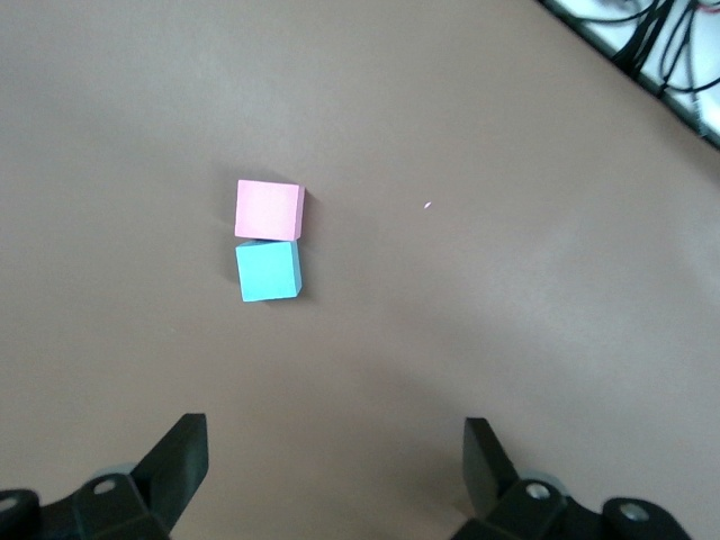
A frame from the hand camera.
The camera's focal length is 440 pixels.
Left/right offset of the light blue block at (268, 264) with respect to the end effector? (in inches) left 3.7 inches
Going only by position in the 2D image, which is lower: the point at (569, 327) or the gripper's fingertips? the gripper's fingertips
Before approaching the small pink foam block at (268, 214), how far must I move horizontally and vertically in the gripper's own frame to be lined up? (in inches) left 3.6 inches and up 3.9 inches
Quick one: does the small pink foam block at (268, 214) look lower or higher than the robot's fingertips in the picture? higher
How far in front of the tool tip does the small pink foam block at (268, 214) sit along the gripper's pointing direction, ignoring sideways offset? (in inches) 12.1 inches
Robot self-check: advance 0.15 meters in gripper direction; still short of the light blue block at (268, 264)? yep
